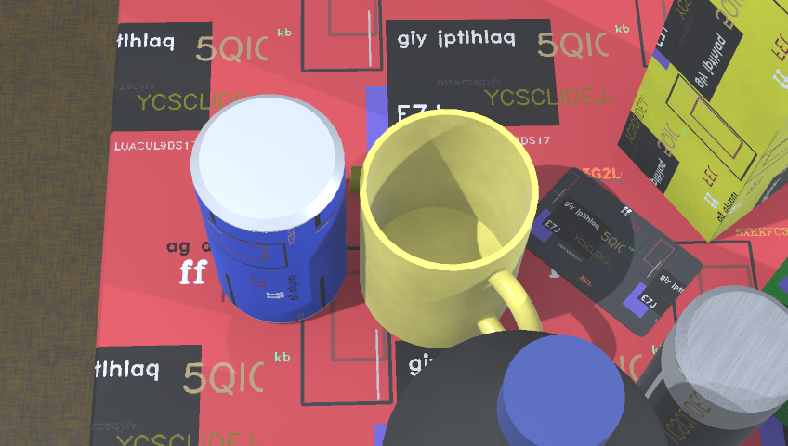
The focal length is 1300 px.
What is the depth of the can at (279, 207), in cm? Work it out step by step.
Real size: about 6.3 cm
Endpoints: (200, 211), (344, 205)
Size in the image = sqrt((344 - 200)^2 + (211 - 205)^2) = 144 px
Distance = focal length * real size / size in the image = 1300 * 6.3 / 144 = 56.9 cm
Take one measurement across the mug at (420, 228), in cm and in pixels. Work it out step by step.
Real size: about 7.6 cm
Endpoints: (360, 230), (531, 226)
Size in the image = sqrt((531 - 360)^2 + (230 - 226)^2) = 171 px
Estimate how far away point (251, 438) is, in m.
0.630
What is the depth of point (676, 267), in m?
0.671
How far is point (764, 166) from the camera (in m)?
0.611
